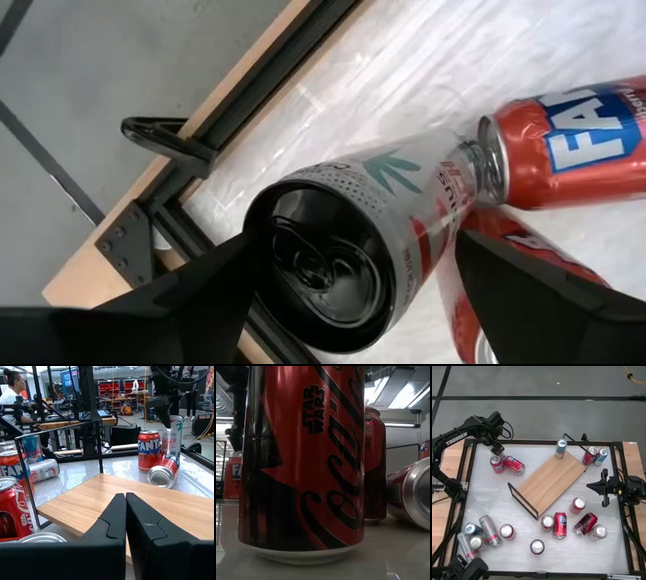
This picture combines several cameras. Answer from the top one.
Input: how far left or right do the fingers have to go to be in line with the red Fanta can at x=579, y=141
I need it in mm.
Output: 113 mm to the right, approximately.
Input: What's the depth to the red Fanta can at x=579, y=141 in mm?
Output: Its depth is about 157 mm.
